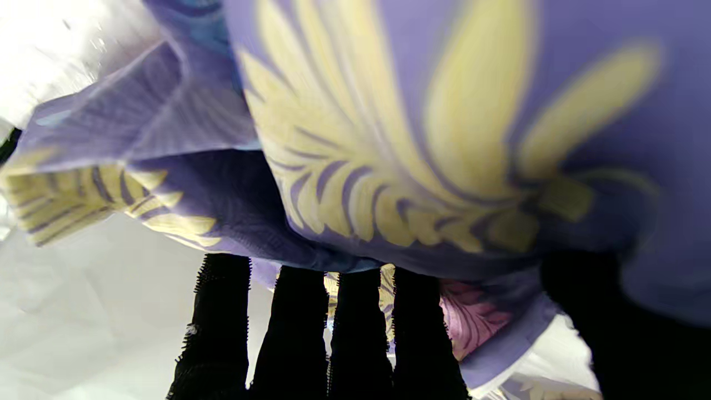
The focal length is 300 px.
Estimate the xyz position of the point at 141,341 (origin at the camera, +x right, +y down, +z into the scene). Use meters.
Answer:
(-0.398, 0.264, 0.579)

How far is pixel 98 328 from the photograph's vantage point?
568mm

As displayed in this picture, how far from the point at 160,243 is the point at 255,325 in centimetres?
26.8

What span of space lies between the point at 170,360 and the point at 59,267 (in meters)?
0.286

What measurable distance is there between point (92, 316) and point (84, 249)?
136mm

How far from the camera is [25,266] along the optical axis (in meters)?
0.577

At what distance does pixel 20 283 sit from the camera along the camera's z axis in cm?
56.6

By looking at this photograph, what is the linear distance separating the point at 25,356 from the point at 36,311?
3.06 inches

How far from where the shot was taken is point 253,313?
2.135 ft

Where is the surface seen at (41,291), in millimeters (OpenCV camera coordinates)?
(-586, 167, 570)

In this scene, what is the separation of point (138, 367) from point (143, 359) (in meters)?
0.016

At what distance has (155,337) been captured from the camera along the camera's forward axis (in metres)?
0.587

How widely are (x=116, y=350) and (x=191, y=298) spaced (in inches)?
5.97

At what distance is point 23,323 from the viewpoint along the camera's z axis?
1.797 feet

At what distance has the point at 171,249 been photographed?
642 millimetres

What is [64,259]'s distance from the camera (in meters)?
0.594

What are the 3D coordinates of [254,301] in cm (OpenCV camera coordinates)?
(-20.3, 21.3, 65.9)

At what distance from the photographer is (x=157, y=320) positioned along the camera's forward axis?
23.42 inches
